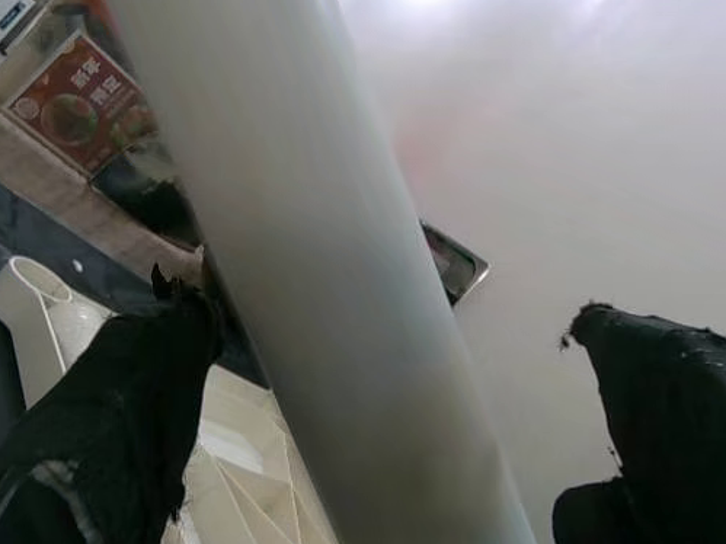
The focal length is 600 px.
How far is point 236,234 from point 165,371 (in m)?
0.022

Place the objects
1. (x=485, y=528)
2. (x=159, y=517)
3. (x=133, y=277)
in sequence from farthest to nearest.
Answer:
(x=133, y=277) > (x=485, y=528) > (x=159, y=517)

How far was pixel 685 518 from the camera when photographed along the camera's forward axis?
7.5 centimetres

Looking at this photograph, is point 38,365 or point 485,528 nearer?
point 485,528

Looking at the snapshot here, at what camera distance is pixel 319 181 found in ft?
0.280

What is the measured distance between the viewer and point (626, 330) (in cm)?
8.9

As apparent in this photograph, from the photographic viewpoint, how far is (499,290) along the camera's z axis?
1.021 meters

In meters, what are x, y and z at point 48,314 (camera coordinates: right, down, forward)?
(-0.229, 0.031, 0.431)

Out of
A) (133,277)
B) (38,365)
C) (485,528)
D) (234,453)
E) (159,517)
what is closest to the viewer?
(159,517)

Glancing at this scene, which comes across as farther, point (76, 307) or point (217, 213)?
point (76, 307)

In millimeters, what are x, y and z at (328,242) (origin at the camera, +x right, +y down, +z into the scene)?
(-5, -4, 87)

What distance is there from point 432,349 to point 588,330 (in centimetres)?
2.5

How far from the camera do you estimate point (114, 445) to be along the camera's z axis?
0.065 metres

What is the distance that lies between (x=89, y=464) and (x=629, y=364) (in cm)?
7.3

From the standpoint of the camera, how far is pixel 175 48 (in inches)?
3.22

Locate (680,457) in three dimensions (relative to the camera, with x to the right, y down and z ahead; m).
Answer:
(0.040, 0.024, 0.076)

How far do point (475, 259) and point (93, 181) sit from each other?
68.1 centimetres

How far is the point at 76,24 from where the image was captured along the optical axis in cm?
95.5

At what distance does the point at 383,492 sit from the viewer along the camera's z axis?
9.3 centimetres

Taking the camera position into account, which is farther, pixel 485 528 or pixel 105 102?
pixel 105 102

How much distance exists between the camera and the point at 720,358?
0.073 m

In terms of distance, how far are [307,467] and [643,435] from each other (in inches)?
2.00

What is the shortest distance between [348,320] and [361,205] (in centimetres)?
1.7
